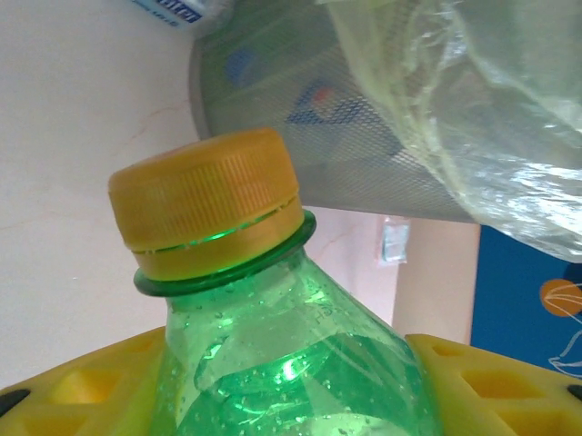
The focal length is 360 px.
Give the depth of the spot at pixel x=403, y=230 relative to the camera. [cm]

69.5

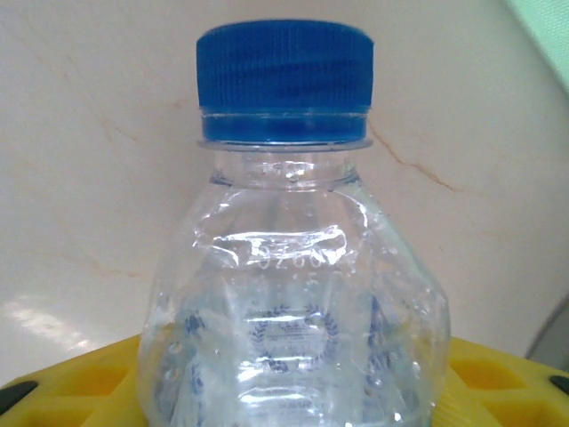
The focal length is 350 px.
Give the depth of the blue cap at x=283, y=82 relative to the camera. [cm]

8.6

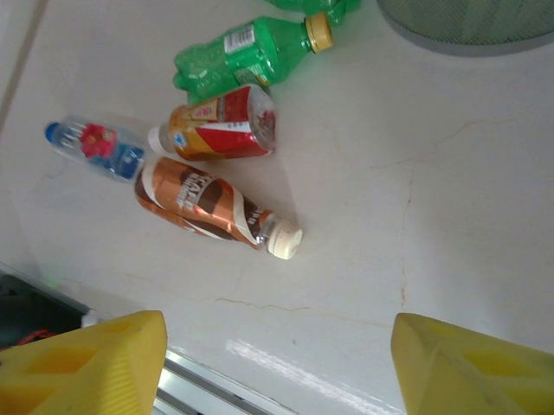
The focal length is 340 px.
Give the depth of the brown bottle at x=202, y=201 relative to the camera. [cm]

29.8

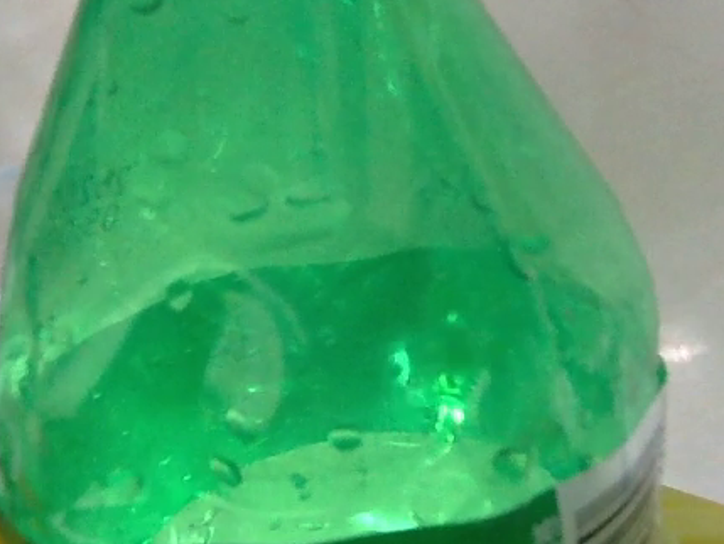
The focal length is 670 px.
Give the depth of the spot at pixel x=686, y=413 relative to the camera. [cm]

16.6

